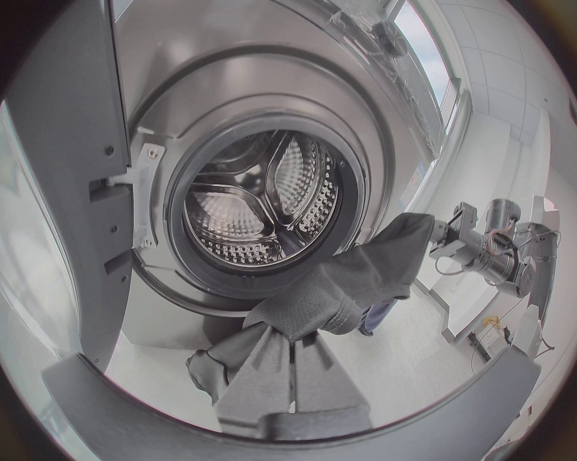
From where the picture was taken, the spot at (378, 143) is about 20.5 centimeters away.
From where the picture was taken, the spot at (309, 86) is about 13.4 centimeters away.
From where the picture was taken, the spot at (357, 109) is about 16.5 centimeters away.
From where the picture was taken, the spot at (309, 250) is about 37.9 centimeters away.
From where the picture was taken, the spot at (201, 108) is about 11.3 centimeters away.
From where the picture was taken, the spot at (182, 156) is about 12.9 centimeters away.
In this image, the depth of the spot at (308, 103) is roughly 14.5 centimeters.
